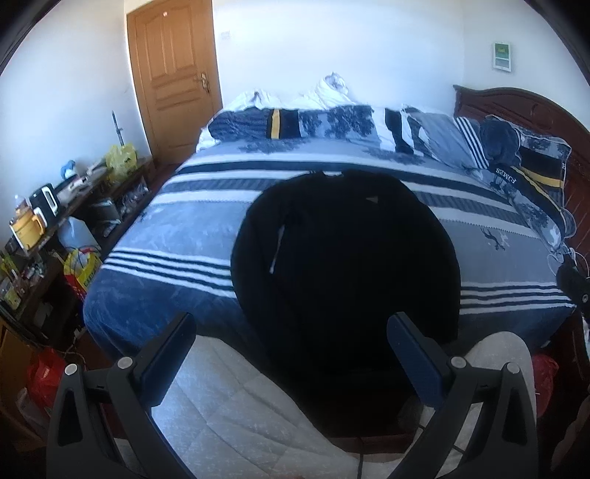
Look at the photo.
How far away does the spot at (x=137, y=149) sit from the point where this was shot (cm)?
About 192.0 cm.

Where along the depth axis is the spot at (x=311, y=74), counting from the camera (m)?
The depth is 1.552 m.

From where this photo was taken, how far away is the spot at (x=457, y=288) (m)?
0.384 m.

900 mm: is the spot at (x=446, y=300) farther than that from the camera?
No

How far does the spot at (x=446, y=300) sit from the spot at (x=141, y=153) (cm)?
I get 282.7 cm.

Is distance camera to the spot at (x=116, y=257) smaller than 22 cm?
No

